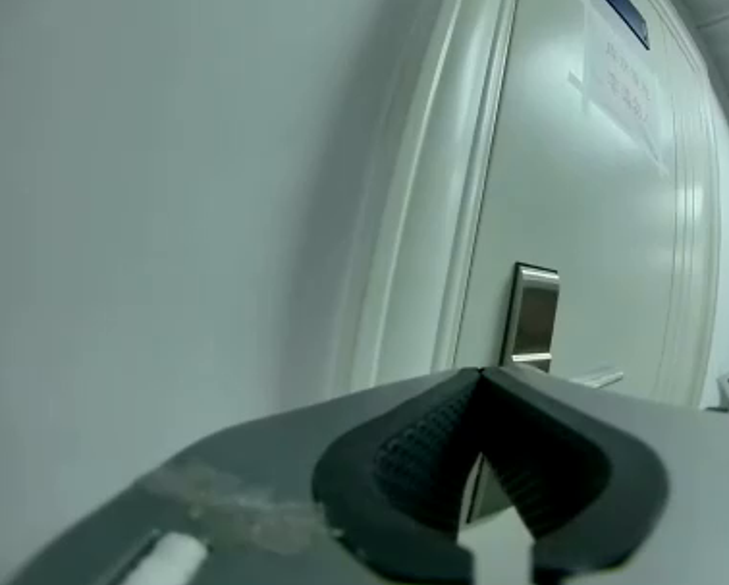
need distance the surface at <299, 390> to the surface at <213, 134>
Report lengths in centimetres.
19.4 centimetres.
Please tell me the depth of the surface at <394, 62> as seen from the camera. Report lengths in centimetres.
20.2 centimetres.
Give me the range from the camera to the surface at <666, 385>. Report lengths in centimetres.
46.2 centimetres.
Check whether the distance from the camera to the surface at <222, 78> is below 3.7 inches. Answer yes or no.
No.
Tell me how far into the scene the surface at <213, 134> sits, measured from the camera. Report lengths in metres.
0.189 metres.
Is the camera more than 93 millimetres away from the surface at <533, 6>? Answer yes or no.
Yes.
